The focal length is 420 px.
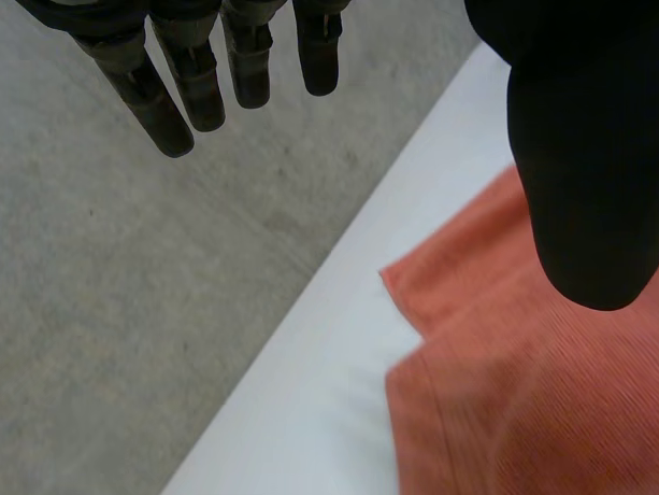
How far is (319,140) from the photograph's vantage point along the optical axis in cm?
73.1

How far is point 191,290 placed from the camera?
64.2 centimetres

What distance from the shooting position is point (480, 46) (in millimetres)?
869

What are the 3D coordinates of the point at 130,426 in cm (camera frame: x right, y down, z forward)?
(-29.3, 26.4, 61.6)

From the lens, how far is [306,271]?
0.72m

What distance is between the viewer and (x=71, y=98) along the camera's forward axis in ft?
1.88

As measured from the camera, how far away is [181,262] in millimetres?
634

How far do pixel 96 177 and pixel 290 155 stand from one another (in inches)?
11.48

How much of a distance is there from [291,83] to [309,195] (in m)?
0.19

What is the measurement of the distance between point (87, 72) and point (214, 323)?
39.8 cm

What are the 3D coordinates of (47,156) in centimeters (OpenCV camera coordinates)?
(-37.4, -12.1, 56.0)

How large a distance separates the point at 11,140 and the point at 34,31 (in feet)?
0.48

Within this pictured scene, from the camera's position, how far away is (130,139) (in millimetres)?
603

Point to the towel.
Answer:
(524, 400)

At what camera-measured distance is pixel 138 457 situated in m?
0.62
